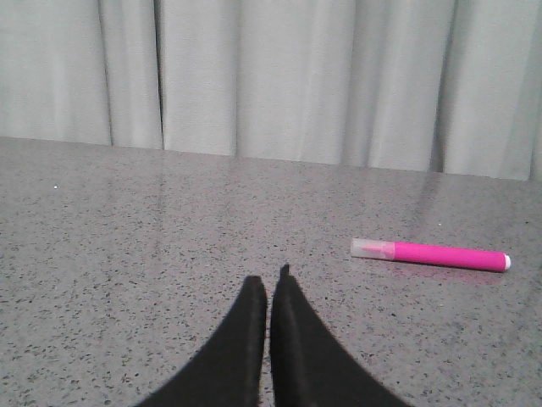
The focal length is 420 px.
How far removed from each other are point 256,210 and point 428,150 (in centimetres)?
33.1

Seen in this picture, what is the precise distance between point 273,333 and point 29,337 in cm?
19.6

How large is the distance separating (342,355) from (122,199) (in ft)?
1.28

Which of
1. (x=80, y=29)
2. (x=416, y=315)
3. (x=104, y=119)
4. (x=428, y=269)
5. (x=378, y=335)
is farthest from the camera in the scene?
(x=104, y=119)

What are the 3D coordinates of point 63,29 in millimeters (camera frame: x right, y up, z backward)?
(-274, 206, -553)

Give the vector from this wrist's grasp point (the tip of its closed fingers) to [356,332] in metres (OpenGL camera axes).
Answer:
(0.054, -0.059, -0.147)

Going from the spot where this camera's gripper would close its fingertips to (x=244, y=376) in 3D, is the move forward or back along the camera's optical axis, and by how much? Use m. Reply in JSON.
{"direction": "back", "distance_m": 0.048}

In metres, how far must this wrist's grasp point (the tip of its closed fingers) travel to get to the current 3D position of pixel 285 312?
0.03

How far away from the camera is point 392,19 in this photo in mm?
562

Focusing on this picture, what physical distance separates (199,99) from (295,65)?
14.5 centimetres

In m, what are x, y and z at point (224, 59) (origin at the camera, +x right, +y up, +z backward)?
(-0.064, 0.174, -0.575)

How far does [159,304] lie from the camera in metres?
0.27

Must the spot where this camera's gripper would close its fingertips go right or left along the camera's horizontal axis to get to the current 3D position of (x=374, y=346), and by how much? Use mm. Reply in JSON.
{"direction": "right", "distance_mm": 63}

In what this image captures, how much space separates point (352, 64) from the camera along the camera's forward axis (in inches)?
23.41

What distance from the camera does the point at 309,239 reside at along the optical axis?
0.38 meters

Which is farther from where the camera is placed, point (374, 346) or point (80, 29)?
point (80, 29)

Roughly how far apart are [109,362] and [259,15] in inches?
19.37

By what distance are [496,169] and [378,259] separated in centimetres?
37.6

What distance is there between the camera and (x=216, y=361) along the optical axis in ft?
0.24

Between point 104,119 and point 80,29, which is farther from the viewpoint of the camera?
point 104,119

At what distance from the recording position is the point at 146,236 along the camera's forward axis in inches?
14.14

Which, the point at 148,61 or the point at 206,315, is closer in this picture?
the point at 206,315

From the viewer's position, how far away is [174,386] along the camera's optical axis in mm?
65

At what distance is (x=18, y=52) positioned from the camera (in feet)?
1.87

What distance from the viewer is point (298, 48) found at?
23.13 inches

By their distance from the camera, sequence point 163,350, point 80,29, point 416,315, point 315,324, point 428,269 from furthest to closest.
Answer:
point 80,29 → point 428,269 → point 416,315 → point 163,350 → point 315,324

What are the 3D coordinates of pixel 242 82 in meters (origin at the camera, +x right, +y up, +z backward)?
(-0.042, 0.152, -0.611)
